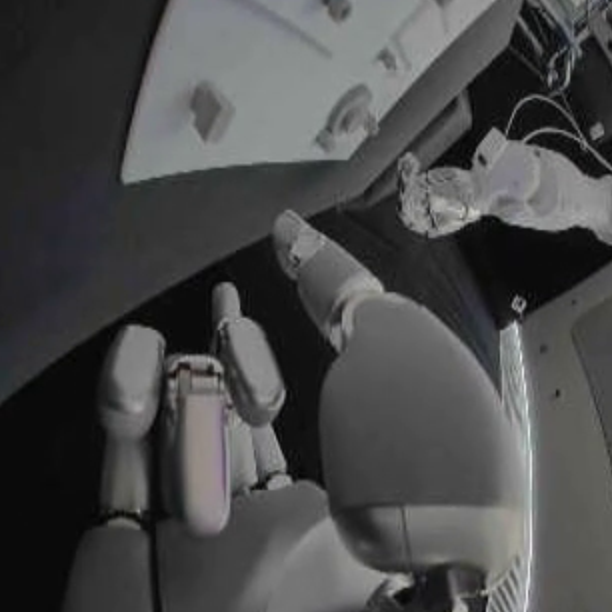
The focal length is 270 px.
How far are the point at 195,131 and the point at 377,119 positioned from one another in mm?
325

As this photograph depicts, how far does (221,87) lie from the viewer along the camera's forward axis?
144mm

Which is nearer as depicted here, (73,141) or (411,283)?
(73,141)

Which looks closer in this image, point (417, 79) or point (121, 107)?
point (121, 107)

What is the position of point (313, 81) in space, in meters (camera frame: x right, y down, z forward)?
(0.008, -0.155, 0.202)

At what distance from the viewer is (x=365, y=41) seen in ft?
0.637

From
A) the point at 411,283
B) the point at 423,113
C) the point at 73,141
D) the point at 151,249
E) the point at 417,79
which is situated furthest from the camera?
the point at 411,283

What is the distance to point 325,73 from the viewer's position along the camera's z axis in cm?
20.3

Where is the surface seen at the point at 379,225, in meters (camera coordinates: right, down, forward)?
(0.434, -0.388, 1.549)

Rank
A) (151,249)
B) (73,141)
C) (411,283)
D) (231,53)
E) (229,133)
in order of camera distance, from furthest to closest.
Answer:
(411,283)
(151,249)
(229,133)
(231,53)
(73,141)

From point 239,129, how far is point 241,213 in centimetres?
14.6

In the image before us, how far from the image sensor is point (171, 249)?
0.861ft

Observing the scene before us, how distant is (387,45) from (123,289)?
0.332m

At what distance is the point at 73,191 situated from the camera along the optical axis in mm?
117

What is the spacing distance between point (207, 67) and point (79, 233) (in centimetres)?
12.1

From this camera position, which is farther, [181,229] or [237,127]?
[181,229]

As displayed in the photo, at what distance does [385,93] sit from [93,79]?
34.4 cm

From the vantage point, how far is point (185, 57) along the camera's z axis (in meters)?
0.110

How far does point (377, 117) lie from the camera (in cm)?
37.4

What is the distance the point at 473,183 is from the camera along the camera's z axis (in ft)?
1.239

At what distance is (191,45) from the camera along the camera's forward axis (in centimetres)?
10.6

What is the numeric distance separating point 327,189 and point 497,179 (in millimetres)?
320

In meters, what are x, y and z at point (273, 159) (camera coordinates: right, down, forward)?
(-0.034, -0.126, 0.271)
